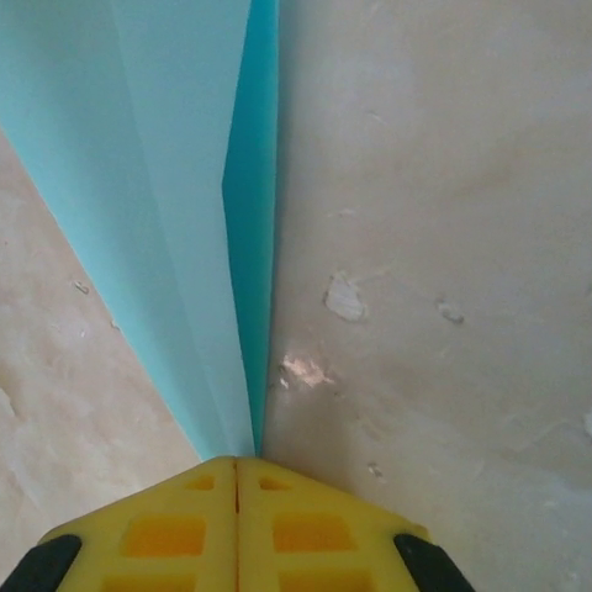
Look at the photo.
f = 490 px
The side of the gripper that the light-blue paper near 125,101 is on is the left.
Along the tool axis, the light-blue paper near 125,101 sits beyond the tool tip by 3.7 cm.
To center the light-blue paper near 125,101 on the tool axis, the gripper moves 2.3 cm to the left and 6.6 cm up.
